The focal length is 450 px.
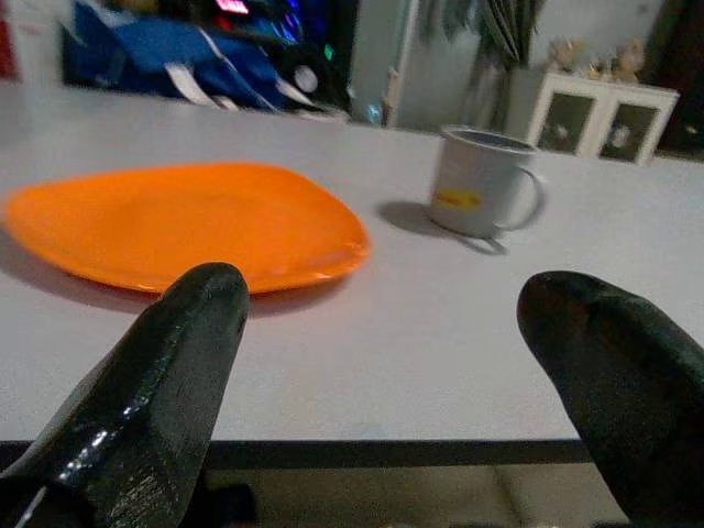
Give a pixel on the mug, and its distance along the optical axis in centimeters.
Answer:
(481, 183), 37.4 centimeters

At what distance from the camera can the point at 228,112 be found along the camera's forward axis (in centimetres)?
74.8

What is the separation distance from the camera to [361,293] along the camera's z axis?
0.913ft

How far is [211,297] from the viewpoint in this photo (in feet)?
0.26

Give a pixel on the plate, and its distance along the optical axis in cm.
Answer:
[187,222], 32.2 cm

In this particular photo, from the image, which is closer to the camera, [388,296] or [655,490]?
[655,490]

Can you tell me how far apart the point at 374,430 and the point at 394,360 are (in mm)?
50

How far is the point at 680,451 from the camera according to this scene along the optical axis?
62mm

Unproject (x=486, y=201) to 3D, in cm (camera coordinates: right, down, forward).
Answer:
(11.4, -4.9, 38.0)

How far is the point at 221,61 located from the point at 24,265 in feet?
2.48

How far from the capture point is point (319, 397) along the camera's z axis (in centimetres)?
19.2

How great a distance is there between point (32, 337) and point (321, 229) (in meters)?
0.20

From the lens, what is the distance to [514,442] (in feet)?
0.62

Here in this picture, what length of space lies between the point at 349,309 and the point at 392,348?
1.51 inches

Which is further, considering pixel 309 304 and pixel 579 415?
pixel 309 304

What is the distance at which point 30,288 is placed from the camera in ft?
0.74

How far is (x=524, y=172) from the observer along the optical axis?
0.37 metres

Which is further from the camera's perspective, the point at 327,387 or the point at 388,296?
the point at 388,296

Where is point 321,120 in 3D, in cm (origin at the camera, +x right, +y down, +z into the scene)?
(-5.6, -25.2, 81.1)
